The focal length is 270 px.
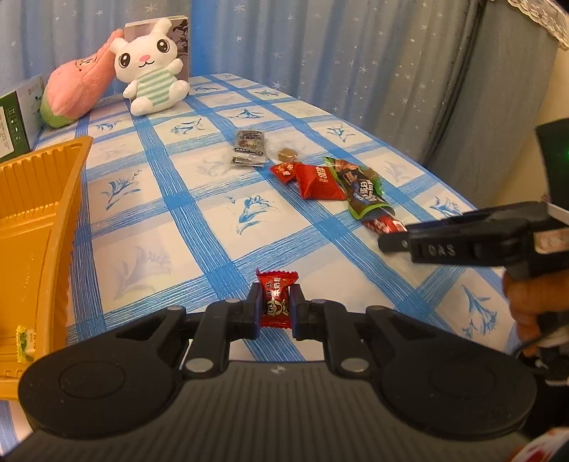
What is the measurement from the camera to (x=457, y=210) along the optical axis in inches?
12.12

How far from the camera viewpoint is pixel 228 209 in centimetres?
26.3

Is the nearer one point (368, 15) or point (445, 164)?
point (368, 15)

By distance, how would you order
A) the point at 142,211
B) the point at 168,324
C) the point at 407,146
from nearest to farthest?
1. the point at 168,324
2. the point at 142,211
3. the point at 407,146

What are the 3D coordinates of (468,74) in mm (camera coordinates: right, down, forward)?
(834, -659, 788)

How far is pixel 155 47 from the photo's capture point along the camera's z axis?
0.357 metres

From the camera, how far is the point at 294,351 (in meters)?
0.167

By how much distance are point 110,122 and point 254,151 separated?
1.025 feet

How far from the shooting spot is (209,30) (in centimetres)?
61.2

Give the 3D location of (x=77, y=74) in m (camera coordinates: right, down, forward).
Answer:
(-0.403, -0.304, 0.352)

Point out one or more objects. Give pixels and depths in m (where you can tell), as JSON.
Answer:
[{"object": "small yellow-green candy", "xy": [25, 343]}, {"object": "small red candy", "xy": [277, 298], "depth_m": 0.142}, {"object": "orange basket", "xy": [53, 227], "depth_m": 0.136}, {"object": "pink plush", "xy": [76, 94], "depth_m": 0.351}, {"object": "white bunny toy", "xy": [149, 71], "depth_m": 0.375}]

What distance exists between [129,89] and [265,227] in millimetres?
381

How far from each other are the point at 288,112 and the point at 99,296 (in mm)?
435

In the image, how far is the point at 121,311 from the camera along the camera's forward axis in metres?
0.169

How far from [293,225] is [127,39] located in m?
0.496

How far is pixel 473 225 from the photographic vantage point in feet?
0.459

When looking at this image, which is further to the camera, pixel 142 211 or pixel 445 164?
pixel 445 164

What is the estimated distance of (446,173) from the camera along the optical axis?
1035 mm
